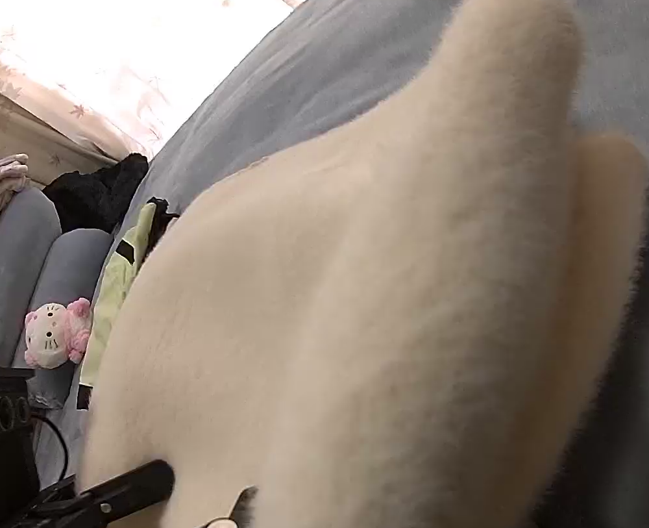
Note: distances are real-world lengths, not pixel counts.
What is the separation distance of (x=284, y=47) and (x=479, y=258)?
29.34 inches

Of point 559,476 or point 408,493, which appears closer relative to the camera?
point 408,493

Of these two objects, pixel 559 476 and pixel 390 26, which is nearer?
pixel 559 476

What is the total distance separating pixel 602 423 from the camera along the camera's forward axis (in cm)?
8.4

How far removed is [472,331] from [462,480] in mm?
27

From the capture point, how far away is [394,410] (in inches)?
2.51

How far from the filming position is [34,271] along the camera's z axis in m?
1.01

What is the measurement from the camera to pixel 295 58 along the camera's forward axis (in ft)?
1.84

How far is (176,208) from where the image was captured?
2.040ft

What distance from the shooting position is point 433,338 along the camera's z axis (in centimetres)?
6.7

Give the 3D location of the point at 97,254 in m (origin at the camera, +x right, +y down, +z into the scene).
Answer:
(-0.754, -0.069, 1.173)

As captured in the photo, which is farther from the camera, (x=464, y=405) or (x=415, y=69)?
(x=415, y=69)

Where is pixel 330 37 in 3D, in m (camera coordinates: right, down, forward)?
(-0.002, -0.324, 0.498)

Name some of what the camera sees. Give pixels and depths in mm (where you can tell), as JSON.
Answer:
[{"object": "bright curtained window", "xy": [110, 0]}, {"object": "garment", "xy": [370, 325]}, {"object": "plush toy", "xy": [55, 341], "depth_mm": 844}]

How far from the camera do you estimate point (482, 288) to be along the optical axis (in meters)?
0.07

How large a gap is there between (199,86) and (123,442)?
1.34 meters

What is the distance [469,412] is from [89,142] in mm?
1728

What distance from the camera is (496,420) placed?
0.207ft
